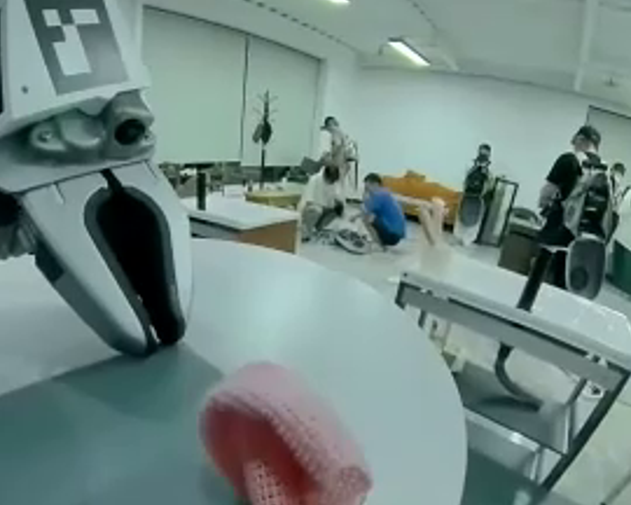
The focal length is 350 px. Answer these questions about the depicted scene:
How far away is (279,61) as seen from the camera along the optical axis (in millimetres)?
5506

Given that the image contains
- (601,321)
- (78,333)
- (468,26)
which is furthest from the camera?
(468,26)

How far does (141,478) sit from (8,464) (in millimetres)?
63

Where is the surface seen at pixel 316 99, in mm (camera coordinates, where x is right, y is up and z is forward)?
(42, 2829, 6430)

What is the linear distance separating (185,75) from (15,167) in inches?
193.74

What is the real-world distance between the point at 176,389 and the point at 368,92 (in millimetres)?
7313

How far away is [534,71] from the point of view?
509.7cm

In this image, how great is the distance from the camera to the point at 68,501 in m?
0.090

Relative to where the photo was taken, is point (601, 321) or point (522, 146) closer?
point (601, 321)

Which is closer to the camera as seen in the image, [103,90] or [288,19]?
[103,90]

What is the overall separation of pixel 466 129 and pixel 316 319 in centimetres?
677.5

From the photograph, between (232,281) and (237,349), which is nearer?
(237,349)

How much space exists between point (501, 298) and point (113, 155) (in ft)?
3.429

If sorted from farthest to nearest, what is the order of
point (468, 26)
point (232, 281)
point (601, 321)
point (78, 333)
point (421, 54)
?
1. point (421, 54)
2. point (468, 26)
3. point (601, 321)
4. point (232, 281)
5. point (78, 333)

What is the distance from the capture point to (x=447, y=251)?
1.057 meters

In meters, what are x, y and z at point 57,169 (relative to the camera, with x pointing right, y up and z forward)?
(-0.126, 0.047, 0.151)

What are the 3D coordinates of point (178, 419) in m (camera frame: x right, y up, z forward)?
(-0.063, -0.075, 0.140)

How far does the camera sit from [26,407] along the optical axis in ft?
0.424

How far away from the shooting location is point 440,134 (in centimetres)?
628.1

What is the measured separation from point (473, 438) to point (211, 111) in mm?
4865

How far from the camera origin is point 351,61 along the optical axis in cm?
659.8

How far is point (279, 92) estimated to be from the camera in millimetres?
5668

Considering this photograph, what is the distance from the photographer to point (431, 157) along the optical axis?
642.2 centimetres
